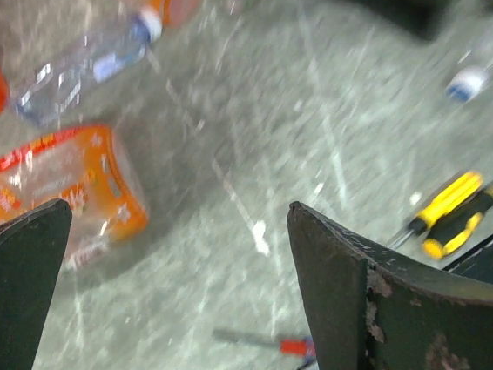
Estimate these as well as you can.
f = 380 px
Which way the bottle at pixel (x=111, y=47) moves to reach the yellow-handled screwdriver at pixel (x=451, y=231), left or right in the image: right.
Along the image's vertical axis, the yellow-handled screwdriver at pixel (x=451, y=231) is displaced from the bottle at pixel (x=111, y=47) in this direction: down.
